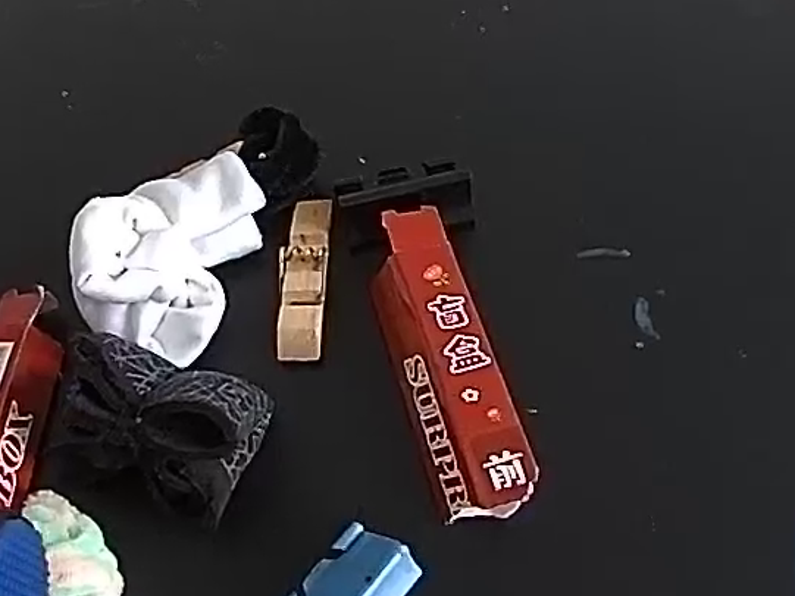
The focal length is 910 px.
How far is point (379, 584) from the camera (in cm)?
19.5
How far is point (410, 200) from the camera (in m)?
0.267
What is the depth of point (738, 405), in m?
0.230
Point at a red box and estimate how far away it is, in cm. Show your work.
Location: (454, 385)
Edge pixels: (400, 381), (493, 347)
Apparent size = √((493 − 400)² + (381 − 347)²) = 99 px
Real size ≈ 2.6 cm
Distance from the camera = focal length × real size ÷ apparent size = 910 × 2.6 ÷ 99 = 23.9 cm
